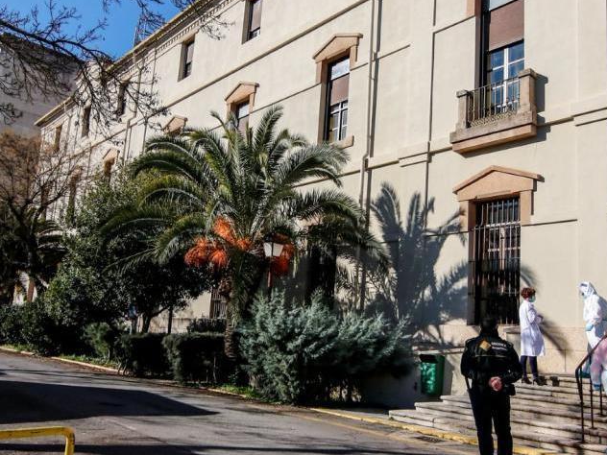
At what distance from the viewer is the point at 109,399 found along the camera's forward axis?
11021mm

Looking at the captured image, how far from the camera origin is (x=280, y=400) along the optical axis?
1257cm

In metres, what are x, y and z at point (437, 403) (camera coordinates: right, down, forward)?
(2.35, 3.09, 10.82)

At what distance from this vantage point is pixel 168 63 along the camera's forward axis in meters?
26.2

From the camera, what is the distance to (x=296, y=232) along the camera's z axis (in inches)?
585

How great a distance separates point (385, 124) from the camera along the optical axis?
51.8 ft

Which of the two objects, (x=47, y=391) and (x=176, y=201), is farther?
(x=176, y=201)

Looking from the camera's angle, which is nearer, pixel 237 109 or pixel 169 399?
pixel 169 399

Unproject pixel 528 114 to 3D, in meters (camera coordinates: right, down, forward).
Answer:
(4.47, -2.23, 12.37)

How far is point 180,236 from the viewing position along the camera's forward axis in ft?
47.6

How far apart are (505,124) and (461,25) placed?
3162 millimetres

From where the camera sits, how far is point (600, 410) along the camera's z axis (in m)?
8.43

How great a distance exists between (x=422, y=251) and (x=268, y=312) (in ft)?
12.7

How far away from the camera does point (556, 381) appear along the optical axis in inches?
398

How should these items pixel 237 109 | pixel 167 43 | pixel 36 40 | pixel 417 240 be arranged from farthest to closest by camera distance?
pixel 167 43 → pixel 237 109 → pixel 417 240 → pixel 36 40

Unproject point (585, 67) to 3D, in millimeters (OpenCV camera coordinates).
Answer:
(5397, -3055, 11931)

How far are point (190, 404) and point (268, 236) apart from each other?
4552 millimetres

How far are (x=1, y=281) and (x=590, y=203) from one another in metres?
27.1

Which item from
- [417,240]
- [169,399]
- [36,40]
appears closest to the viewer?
[36,40]

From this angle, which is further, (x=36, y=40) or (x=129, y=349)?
(x=129, y=349)

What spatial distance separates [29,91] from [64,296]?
42.9ft

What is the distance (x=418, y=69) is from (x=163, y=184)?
22.8ft

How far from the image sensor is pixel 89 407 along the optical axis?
992 centimetres
